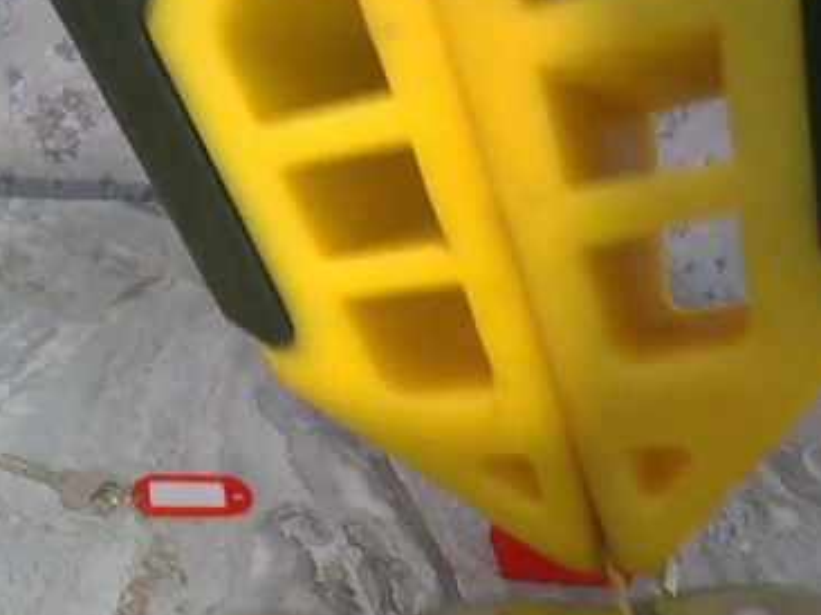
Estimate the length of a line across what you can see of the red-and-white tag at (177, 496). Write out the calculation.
Physical span ≈ 5.0 cm
Edge pixels: (128, 496), (252, 496)
Apparent span = 252 - 128 = 124 px
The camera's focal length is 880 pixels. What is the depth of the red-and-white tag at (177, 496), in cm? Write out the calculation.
Depth = focal length * physical span / apparent span = 880 * 5.0 / 124 = 35.5 cm
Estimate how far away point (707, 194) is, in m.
0.053
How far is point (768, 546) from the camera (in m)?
0.442
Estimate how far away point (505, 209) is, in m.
0.057
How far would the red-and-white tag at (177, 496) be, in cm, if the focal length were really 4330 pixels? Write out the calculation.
Depth = focal length * physical span / apparent span = 4330 * 5.0 / 124 = 174.6 cm
